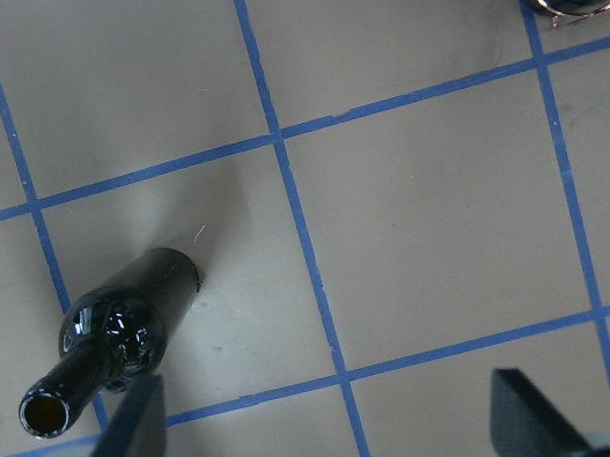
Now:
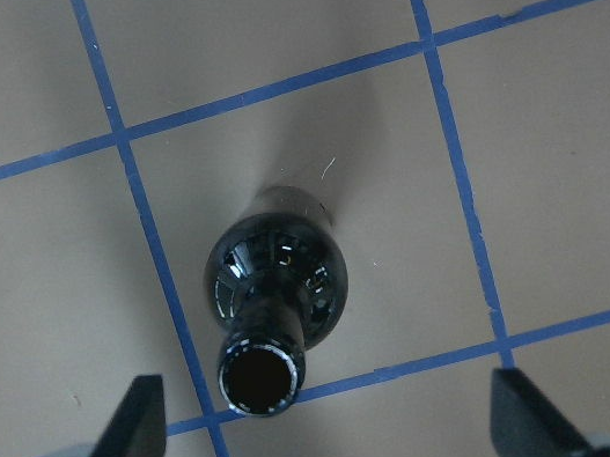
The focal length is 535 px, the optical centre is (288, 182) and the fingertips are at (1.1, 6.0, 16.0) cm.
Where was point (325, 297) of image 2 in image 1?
[146, 348]
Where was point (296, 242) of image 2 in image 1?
[128, 310]
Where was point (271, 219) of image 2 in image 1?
[114, 291]
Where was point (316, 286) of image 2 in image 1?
[139, 341]
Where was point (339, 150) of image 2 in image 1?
[209, 219]
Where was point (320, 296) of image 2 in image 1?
[142, 347]
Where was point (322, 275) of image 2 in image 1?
[142, 334]
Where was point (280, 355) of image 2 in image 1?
[58, 401]
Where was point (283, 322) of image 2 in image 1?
[80, 374]
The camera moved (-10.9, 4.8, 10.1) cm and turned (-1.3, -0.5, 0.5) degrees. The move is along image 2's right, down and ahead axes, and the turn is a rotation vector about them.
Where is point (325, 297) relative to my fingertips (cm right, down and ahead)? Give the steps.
Same point in image 1: (146, 348)
Lens distortion: small
Without the rotation = (146, 348) rotated by (1.3, 0.5, -0.5) degrees = (153, 336)
Parallax in x = 153 - 325 = -172 px
Pixels from centre = 153 - 288 = -135 px
Depth = (focal length × move right - pixels from centre × move ahead) / parallax = (535 × (-10.9) - (-135) × 10.1) / (-172) = (-5831.5 - (-1363.5)) / (-172) = -4468 / (-172) = 26.0 cm
Right of the camera = (x - centre x) × depth / focal length = (325 - 288) × 26.0 / 535 = 1.8 cm
Down from the camera = (y - centre y) × depth / focal length = (297 - 182) × 26.0 / 535 = 5.6 cm
Offset = (right, down, depth) - fingertips = (1.8, 5.6, 26.0) - (1.1, 6.0, 16.0) = (0.7, -0.4, 10.0) cm
If I closed now, would that point be between the fingertips? no
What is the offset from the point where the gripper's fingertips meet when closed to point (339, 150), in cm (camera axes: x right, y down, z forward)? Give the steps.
Same point in image 1: (209, 219)
Lens distortion: small
Without the rotation = (209, 219) rotated by (1.3, 0.5, -0.5) degrees = (214, 207)
Parallax in x = 214 - 339 = -125 px
Pixels from centre = 214 - 288 = -74 px
Depth = (focal length × move right - pixels from centre × move ahead) / parallax = (535 × (-10.9) - (-74) × 10.1) / (-125) = (-5831.5 - (-747.4)) / (-125) = -5084.1 / (-125) = 40.7 cm
Right of the camera = (x - centre x) × depth / focal length = (339 - 288) × 40.7 / 535 = 3.9 cm
Down from the camera = (y - centre y) × depth / focal length = (150 - 182) × 40.7 / 535 = -2.4 cm
Offset = (right, down, depth) - fingertips = (3.9, -2.4, 40.7) - (1.1, 6.0, 16.0) = (2.8, -8.4, 24.7) cm
If I closed now, would that point be between the fingertips? no
